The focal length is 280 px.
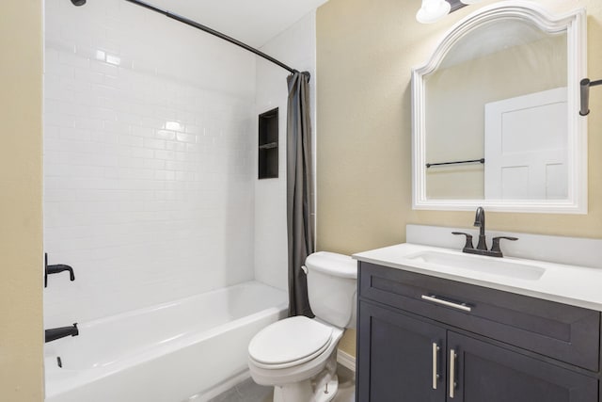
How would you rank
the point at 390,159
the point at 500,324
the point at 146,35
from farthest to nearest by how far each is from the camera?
the point at 146,35
the point at 390,159
the point at 500,324

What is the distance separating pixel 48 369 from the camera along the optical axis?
146 cm

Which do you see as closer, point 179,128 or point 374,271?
point 374,271

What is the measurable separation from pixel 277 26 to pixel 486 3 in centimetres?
151

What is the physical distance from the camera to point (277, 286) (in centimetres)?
242

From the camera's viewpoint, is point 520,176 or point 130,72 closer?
point 520,176

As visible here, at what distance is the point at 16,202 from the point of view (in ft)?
1.57

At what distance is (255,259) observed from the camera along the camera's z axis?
2.65 m

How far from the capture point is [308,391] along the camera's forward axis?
1.46 metres

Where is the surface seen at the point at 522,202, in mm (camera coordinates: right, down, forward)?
(970, 8, 1232)

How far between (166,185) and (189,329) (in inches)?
44.0

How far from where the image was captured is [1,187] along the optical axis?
0.46m

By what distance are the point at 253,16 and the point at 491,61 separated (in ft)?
5.49

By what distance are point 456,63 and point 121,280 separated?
2.43 metres

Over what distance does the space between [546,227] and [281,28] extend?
2234mm

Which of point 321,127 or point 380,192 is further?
point 321,127

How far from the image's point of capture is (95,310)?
6.00 ft

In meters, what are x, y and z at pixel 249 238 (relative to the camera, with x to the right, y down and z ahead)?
(-0.48, 0.35, 2.63)

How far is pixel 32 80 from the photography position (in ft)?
1.62

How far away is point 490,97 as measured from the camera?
53.0 inches

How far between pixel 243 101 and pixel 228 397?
7.37 ft

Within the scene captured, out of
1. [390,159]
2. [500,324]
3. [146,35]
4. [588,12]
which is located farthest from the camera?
[146,35]

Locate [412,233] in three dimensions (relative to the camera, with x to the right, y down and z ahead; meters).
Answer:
(0.62, 0.18, 1.56)
